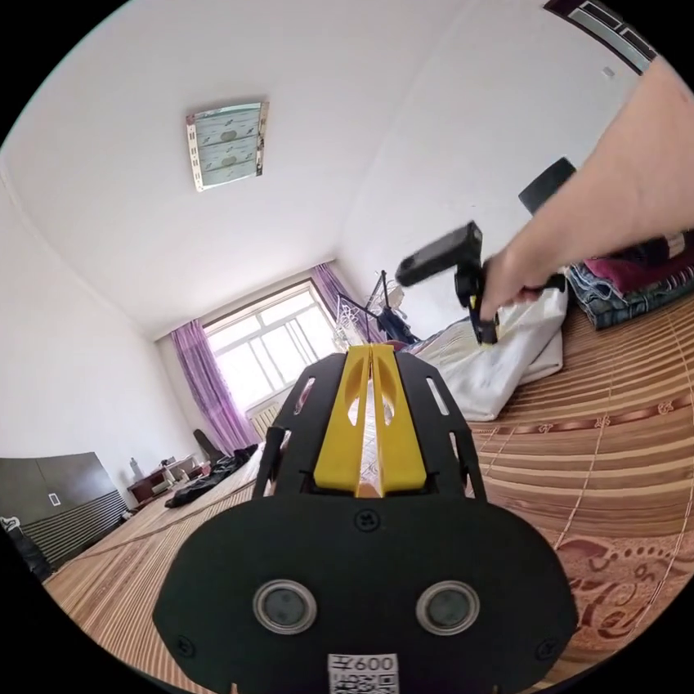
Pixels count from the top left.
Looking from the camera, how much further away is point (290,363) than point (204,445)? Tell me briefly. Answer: Looks like 1.31 m.
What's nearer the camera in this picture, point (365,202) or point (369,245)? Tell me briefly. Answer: Point (365,202) is closer to the camera.
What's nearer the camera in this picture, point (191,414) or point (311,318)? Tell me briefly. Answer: Point (191,414) is nearer.
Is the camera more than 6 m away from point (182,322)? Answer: No
